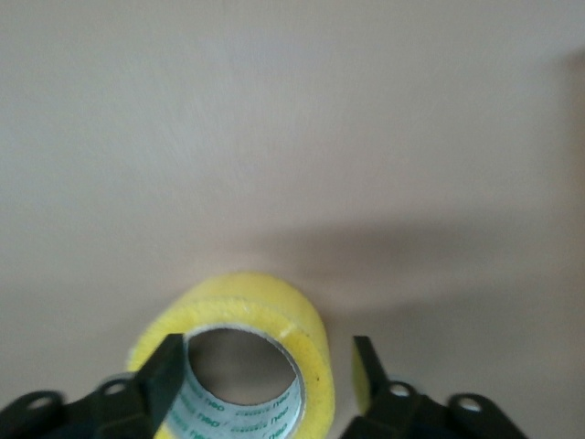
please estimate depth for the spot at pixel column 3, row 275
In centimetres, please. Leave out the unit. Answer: 24
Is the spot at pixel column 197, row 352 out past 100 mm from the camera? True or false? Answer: True.
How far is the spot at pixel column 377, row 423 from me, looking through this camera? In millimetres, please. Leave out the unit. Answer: 90
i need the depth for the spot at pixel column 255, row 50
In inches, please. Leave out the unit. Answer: 9
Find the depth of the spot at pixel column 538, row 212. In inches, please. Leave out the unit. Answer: 9
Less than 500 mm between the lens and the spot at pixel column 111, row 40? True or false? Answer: True.
